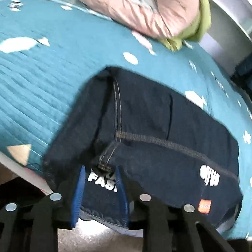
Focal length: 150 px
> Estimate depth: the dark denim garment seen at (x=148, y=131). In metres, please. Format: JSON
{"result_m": 0.235}
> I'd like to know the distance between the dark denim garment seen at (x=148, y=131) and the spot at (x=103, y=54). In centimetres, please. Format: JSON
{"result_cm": 22.5}
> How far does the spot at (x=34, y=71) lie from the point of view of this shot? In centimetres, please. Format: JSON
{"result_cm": 22.1}
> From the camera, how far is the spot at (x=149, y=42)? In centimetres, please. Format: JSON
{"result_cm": 48.9}
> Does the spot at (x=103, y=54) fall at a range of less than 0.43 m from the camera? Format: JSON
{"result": true}
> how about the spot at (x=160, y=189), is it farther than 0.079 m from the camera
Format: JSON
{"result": true}
